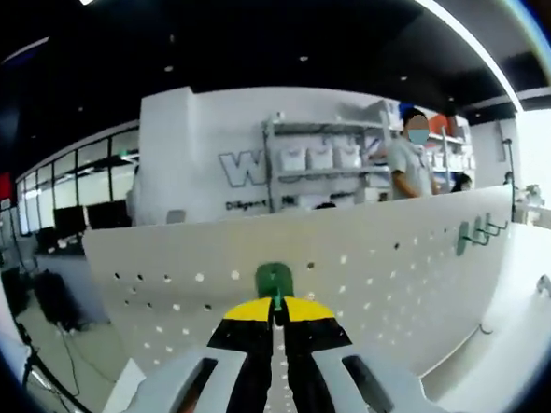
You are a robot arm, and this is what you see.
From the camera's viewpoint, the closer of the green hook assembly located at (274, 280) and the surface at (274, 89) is the green hook assembly located at (274, 280).
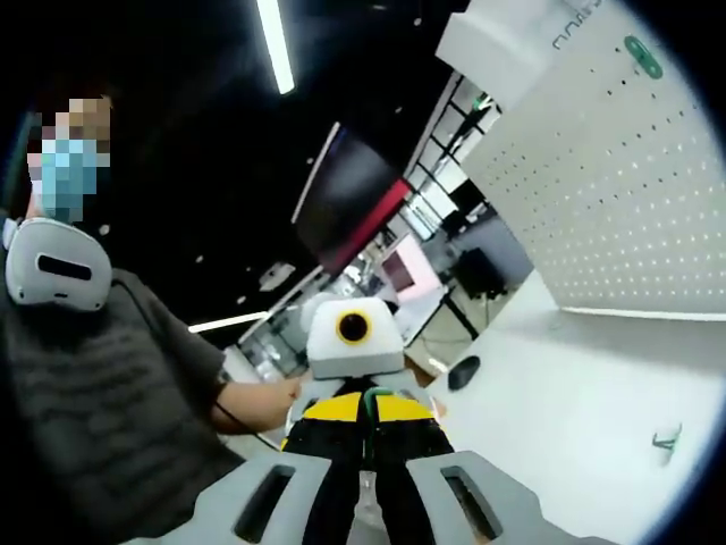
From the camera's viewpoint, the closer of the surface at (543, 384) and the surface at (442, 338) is the surface at (543, 384).
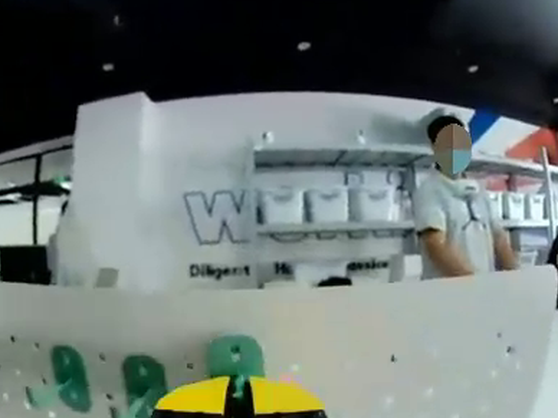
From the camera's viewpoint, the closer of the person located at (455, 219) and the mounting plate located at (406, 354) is the mounting plate.
